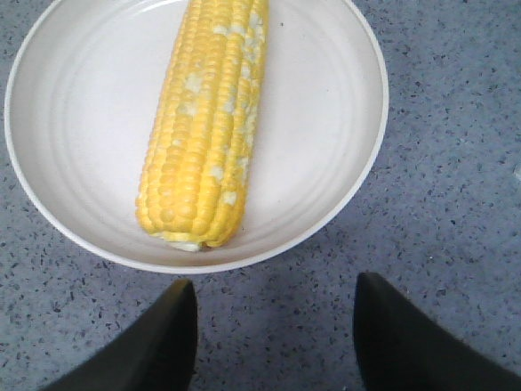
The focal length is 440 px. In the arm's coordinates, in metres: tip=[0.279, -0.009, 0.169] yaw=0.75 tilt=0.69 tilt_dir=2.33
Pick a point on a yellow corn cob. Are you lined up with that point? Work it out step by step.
Yellow corn cob: at (192, 191)
Where the gripper would land, going straight down: (270, 317)
Offset right in the image ~ -0.033 m
Offset up in the image ~ 0.047 m
Image right, in the arm's axes = (cos(yaw), sin(yaw)) = (cos(0.75), sin(0.75)) = (0.732, 0.682)
Image up, in the arm's axes = (-sin(yaw), cos(yaw)) = (-0.682, 0.732)
Move = offset right * image right + offset up * image up = -0.033 * (0.732, 0.682) + 0.047 * (-0.682, 0.732) = (-0.056, 0.012) m
Goal = tip + move = (0.279, -0.009) + (-0.056, 0.012) = (0.223, 0.003) m
Distance to move = sqrt((-0.056)**2 + 0.012**2) = 0.057 m
Lined up (within 0.02 m)? 0.057 >= 0.02, so no
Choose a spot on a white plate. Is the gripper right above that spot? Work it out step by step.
White plate: at (87, 75)
Where the gripper would land, going straight down: (270, 317)
Offset right in the image ~ -0.104 m
Offset up in the image ~ 0.129 m
Image right, in the arm's axes = (cos(yaw), sin(yaw)) = (cos(0.75), sin(0.75)) = (0.732, 0.682)
Image up, in the arm's axes = (-sin(yaw), cos(yaw)) = (-0.682, 0.732)
Move = offset right * image right + offset up * image up = -0.104 * (0.732, 0.682) + 0.129 * (-0.682, 0.732) = (-0.164, 0.023) m
Goal = tip + move = (0.279, -0.009) + (-0.164, 0.023) = (0.115, 0.014) m
Distance to move = sqrt((-0.164)**2 + 0.023**2) = 0.166 m
Lined up (within 0.02 m)? 0.166 >= 0.02, so no
